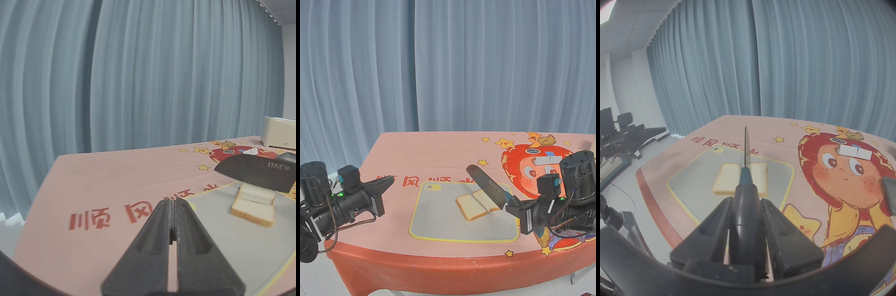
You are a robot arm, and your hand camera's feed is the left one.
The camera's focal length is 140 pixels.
[request] Given the bread at pixel (253, 204) and the point at (195, 187), return the one closer to the camera.
(a) the point at (195, 187)
(b) the bread at pixel (253, 204)
[reply] b
[request] How far back from the lens is the point at (271, 50)?
(a) 1354mm
(b) 659mm
[reply] a
[request] If I drew a straight line from the bread at pixel (253, 204) to the point at (74, 146), how long would it be?
(a) 969mm
(b) 1395mm
[reply] a
[request] How far is the point at (261, 120) from where the picture was taken?
(a) 783mm
(b) 1617mm
[reply] b
[request] What distance is the point at (223, 200) from the camera at?
(a) 134mm
(b) 241mm
(c) 75mm
[reply] b
[request] Work out how far the point at (74, 146) is from the camera's viewpoint.
(a) 466mm
(b) 888mm
[reply] b
[request] what depth is the point at (291, 103) at
(a) 3648mm
(b) 7959mm
(c) 1672mm
(d) 17365mm
[reply] c
